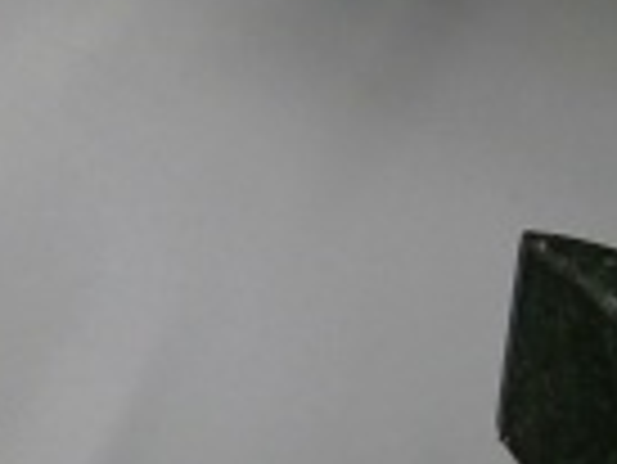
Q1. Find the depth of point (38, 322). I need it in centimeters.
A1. Around 19.7 centimeters.

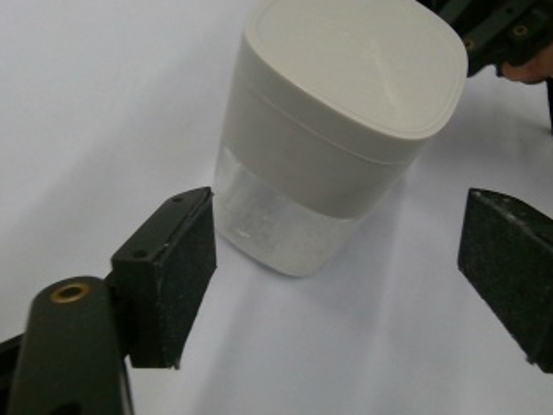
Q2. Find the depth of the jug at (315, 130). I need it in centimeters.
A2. Around 12.1 centimeters.

